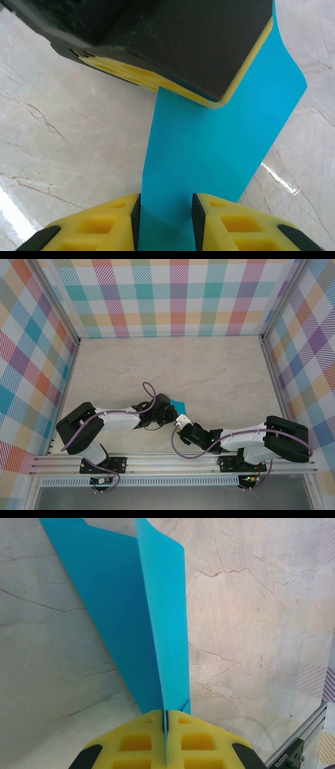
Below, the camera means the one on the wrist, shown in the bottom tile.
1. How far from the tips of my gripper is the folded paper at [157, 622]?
approximately 2.2 in
